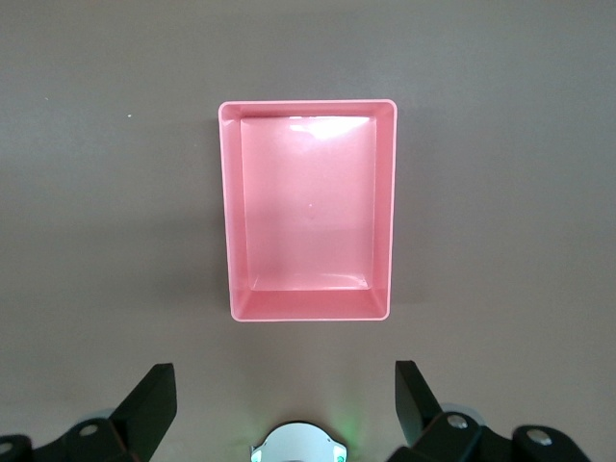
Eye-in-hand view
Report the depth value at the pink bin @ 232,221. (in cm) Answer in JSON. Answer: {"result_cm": 56.3}
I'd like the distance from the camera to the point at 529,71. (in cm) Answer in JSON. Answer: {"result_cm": 57.3}
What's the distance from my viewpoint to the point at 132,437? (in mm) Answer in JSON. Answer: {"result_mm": 115}
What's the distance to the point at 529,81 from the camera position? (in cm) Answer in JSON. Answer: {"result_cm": 57.7}
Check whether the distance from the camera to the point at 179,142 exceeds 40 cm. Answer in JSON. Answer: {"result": true}
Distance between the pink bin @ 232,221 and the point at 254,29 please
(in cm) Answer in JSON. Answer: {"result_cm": 29.6}
